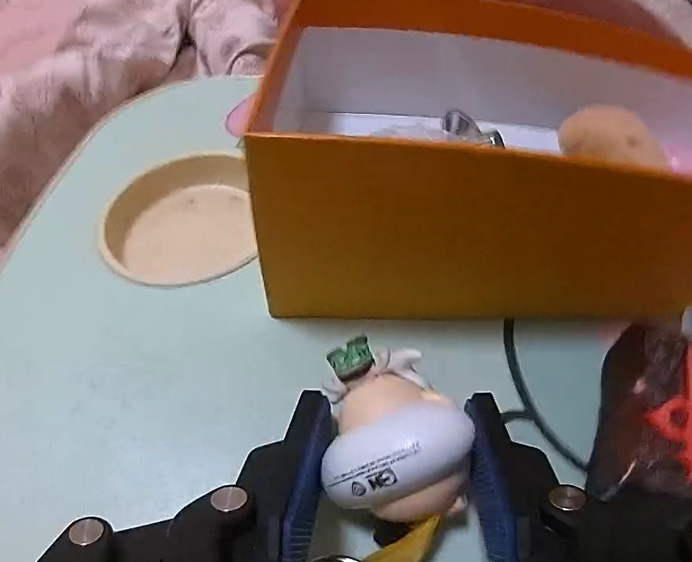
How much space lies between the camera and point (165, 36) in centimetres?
43.2

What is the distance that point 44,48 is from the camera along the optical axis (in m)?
0.575

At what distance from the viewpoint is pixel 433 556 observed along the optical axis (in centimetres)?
10.5

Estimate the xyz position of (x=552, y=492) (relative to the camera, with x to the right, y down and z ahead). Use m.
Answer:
(0.035, 0.037, 0.073)

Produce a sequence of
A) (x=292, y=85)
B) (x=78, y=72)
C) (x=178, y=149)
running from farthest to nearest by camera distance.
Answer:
(x=78, y=72)
(x=178, y=149)
(x=292, y=85)

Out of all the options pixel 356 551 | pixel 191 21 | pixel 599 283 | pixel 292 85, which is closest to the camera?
pixel 356 551

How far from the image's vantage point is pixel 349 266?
13.5cm

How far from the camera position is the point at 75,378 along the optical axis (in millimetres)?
135

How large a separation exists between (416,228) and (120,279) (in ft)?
0.354

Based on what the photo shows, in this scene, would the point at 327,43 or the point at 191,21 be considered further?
the point at 191,21

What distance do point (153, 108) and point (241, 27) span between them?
230 millimetres

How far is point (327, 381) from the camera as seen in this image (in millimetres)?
136

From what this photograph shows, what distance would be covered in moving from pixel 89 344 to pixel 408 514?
113mm

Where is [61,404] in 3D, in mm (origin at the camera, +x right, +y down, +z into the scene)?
(-90, 38, 129)

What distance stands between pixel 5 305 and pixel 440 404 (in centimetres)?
16.1

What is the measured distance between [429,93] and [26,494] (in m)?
0.228

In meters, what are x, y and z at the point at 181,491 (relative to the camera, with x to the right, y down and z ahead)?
(-0.045, 0.055, 0.115)

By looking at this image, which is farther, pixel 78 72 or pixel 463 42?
pixel 78 72

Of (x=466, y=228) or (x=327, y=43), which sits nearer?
(x=466, y=228)

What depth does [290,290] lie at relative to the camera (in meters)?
0.144

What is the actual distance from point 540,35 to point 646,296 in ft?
0.426

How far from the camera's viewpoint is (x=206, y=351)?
0.143 metres

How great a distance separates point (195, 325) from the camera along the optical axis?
15.0cm
